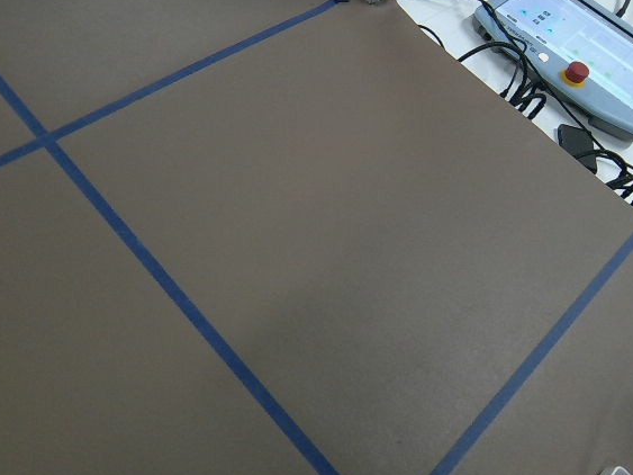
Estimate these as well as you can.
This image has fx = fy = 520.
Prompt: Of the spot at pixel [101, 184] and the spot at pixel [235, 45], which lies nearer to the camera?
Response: spot at pixel [101, 184]

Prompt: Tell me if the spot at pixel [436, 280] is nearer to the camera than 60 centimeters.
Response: Yes.

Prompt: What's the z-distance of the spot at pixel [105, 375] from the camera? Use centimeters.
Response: 35.1

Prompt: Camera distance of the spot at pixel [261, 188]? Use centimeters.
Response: 44.6

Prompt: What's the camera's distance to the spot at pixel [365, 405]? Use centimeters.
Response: 37.3

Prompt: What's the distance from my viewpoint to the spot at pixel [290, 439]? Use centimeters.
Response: 35.3

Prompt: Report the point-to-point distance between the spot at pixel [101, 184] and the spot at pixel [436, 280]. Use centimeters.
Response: 28.5

